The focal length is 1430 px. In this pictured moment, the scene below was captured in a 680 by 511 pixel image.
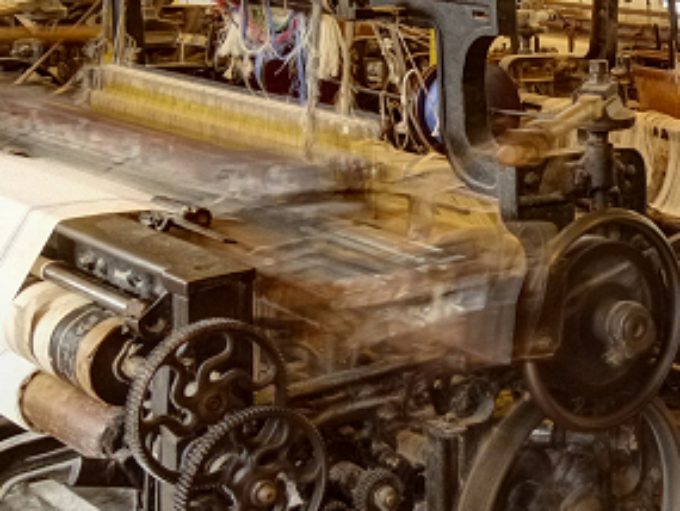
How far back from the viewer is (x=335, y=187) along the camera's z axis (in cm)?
312

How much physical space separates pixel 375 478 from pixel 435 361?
238 mm

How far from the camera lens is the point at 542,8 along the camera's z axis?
26.0 ft

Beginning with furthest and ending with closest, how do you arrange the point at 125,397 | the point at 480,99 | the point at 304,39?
the point at 304,39
the point at 480,99
the point at 125,397

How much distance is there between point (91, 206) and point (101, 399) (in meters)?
0.45

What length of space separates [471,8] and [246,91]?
44.0 inches

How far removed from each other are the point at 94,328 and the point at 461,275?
67 cm

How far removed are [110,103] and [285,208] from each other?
4.52 ft

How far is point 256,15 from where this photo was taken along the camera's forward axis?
4.33 meters

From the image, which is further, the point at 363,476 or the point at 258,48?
the point at 258,48

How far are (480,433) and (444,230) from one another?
1.31 feet

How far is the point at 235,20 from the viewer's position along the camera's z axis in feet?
13.2

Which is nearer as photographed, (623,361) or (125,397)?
(125,397)

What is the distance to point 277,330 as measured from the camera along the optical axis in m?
2.46

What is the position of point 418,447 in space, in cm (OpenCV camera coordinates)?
(15, 37, 274)

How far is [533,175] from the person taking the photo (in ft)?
8.94

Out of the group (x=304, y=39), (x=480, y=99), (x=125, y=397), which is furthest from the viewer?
(x=304, y=39)

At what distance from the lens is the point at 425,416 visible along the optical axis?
8.96ft

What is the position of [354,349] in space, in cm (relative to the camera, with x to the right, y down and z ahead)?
(3, 17, 256)

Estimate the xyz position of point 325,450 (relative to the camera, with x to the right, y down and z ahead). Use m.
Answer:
(-0.02, 0.34, 2.51)

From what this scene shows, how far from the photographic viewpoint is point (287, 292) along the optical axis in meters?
2.45

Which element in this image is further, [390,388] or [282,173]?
[282,173]

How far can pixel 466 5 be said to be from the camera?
106 inches
